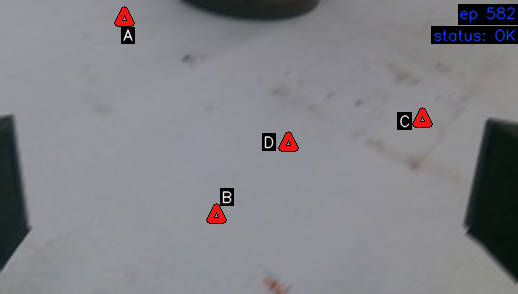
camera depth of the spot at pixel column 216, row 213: 17 centimetres
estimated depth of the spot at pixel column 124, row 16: 27 centimetres
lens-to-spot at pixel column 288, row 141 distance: 21 centimetres
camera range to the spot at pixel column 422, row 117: 24 centimetres
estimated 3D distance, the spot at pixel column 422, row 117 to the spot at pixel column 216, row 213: 12 centimetres
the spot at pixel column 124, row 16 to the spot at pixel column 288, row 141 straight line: 13 centimetres
